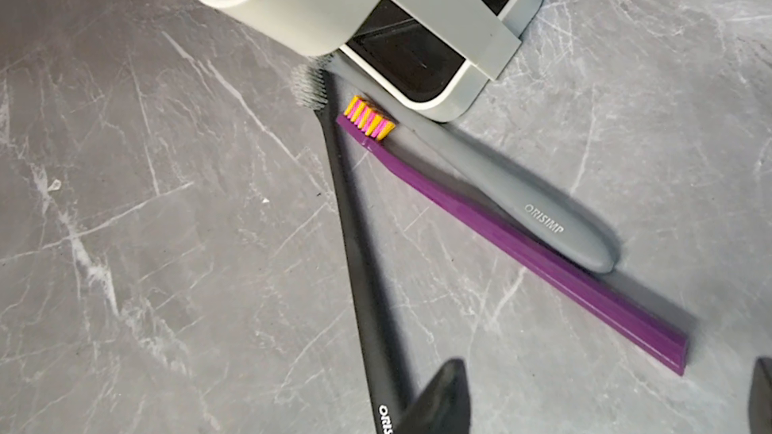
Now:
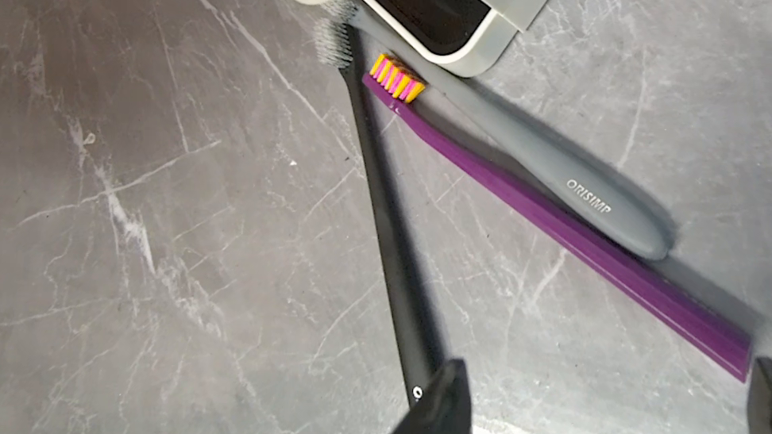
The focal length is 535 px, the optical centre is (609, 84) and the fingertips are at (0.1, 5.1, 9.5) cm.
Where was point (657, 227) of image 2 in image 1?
[605, 244]
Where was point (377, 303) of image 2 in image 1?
[346, 330]
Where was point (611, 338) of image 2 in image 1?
[565, 347]
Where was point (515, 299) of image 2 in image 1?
[477, 317]
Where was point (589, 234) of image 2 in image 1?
[546, 253]
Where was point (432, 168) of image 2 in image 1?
[401, 200]
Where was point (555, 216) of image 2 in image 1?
[516, 238]
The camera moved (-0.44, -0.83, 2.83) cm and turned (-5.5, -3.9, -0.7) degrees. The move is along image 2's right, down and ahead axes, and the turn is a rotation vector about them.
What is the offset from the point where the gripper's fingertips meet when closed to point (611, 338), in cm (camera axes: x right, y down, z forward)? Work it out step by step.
In image 1: (565, 347)
Lens distortion: small
With the camera's turn undone = (565, 347) rotated by (5.5, 3.9, 0.7) degrees = (600, 285)
Disparity in y = 285 − 338 = -53 px
Pixels from centre = 285 − 84 = 201 px
Depth = (focal length × move down − pixels from centre × move ahead) ÷ disparity = (535 × (-0.83) − 201 × 2.83) ÷ (-53) = (-444.05 − 568.83) ÷ (-53) = -1012.88 ÷ (-53) = 19.1 cm
Right of the camera ≈ 0.1 cm
Down from the camera ≈ 8.5 cm
From the fingertips = (right, down, depth) − fingertips = (0.1, 8.5, 19.1) − (0.1, 5.1, 9.5) = (0.0, 3.4, 9.6) cm
Between the fingers? no
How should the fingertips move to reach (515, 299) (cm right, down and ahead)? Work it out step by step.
In image 1: (477, 317)
Lens distortion: small
With the camera's turn undone = (477, 317) rotated by (5.5, 3.9, 0.7) degrees = (517, 254)
Disparity in y = 254 − 299 = -45 px
Pixels from centre = 254 − 84 = 170 px
Depth = (focal length × move down − pixels from centre × move ahead) ÷ disparity = (535 × (-0.83) − 170 × 2.83) ÷ (-45) = (-444.05 − 481.1) ÷ (-45) = -925.15 ÷ (-45) = 20.6 cm
Right of the camera ≈ -3.6 cm
Down from the camera ≈ 7.8 cm
From the fingertips = (right, down, depth) − fingertips = (-3.6, 7.8, 20.6) − (0.1, 5.1, 9.5) = (-3.7, 2.7, 11.1) cm
Between the fingers? no
